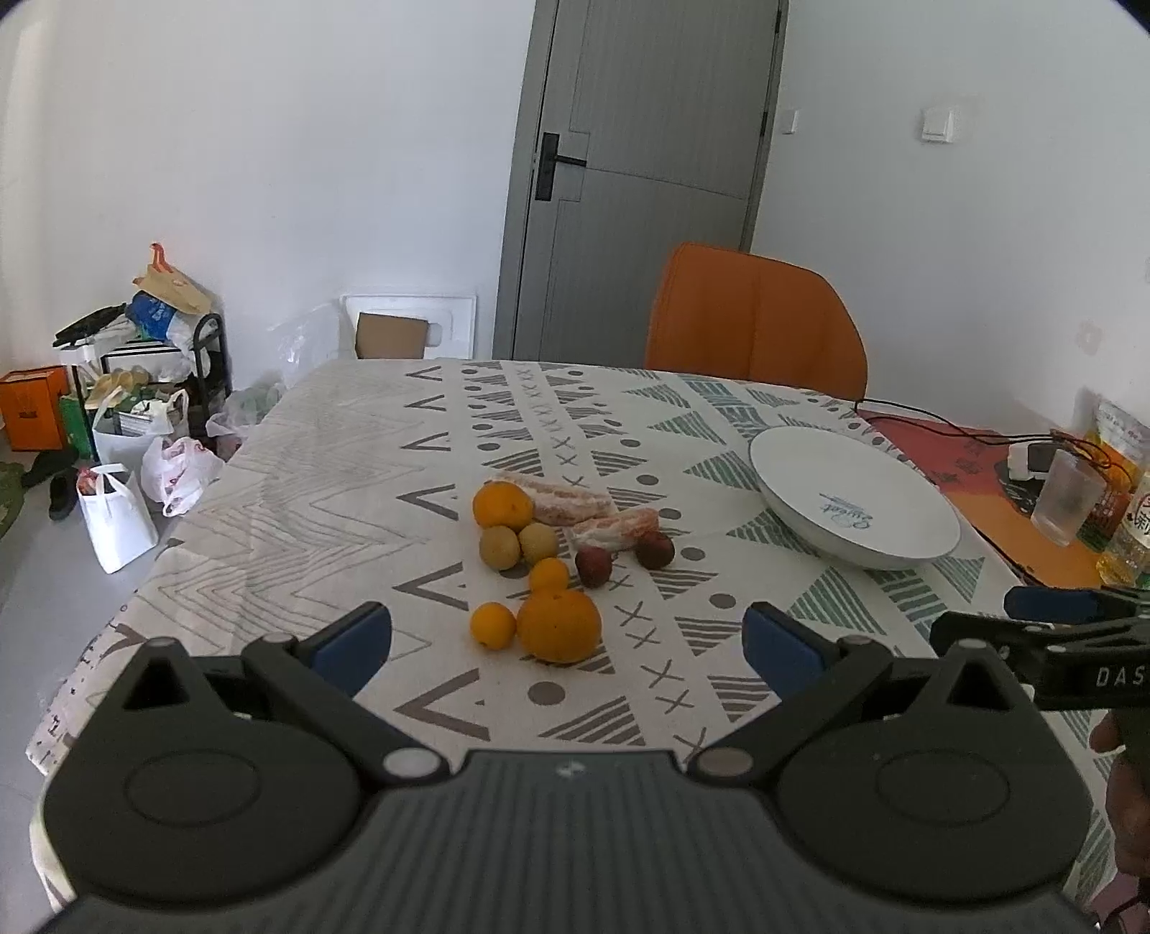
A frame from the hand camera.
### Could you tell me the width of the small orange at (x=560, y=627)?
A. 89 mm
B. 42 mm
B.

### Looking at the small brownish-yellow round fruit at (x=493, y=623), how wide is it?
A. 23 mm
B. 47 mm
A.

### Find the real distance, not the image one, between the white plate at (x=868, y=510) and the small orange at (x=560, y=627).
A. 331 mm
B. 556 mm
A.

